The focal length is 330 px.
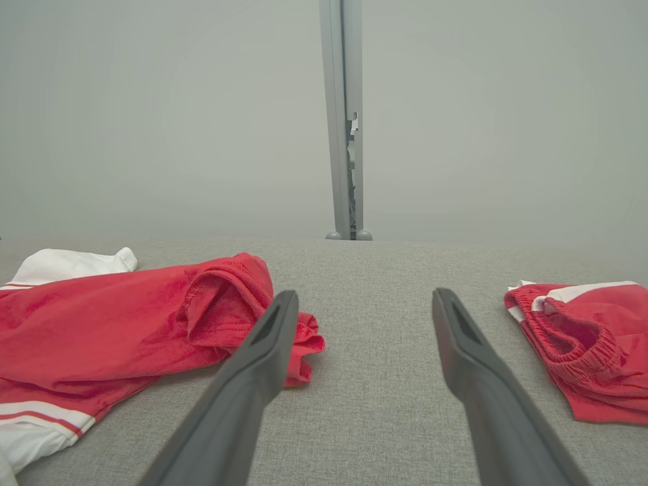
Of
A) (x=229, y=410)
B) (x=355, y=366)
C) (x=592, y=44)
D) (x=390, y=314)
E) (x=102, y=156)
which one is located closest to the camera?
(x=229, y=410)

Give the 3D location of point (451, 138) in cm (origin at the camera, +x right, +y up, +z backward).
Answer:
(25.9, 21.4, -67.0)

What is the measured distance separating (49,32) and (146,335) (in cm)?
77.8

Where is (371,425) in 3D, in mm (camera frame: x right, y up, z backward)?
(32, -128, -221)

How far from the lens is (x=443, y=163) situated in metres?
0.696

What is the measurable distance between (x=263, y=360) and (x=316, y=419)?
18.2 cm

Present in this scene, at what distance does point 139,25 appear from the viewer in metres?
0.685

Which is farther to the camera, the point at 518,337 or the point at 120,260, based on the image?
the point at 120,260

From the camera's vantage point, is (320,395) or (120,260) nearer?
(320,395)

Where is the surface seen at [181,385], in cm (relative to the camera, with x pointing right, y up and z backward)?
(-11.3, -11.3, -26.7)

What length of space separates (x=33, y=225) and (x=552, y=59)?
127.9cm

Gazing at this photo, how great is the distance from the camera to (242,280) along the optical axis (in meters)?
0.246

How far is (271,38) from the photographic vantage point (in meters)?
0.654

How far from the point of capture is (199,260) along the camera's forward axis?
458 millimetres

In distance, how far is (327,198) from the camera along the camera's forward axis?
77.5 cm

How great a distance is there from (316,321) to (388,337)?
2.69 inches

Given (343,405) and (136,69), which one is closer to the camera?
(343,405)

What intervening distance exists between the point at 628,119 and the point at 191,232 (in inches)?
38.75

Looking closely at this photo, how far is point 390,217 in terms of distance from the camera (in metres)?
0.779

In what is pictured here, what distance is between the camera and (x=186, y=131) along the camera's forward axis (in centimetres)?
76.4

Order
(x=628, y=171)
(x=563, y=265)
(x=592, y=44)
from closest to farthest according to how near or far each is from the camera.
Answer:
(x=563, y=265)
(x=592, y=44)
(x=628, y=171)

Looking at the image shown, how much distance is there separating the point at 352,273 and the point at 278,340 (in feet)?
1.050

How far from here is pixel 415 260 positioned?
1.406ft
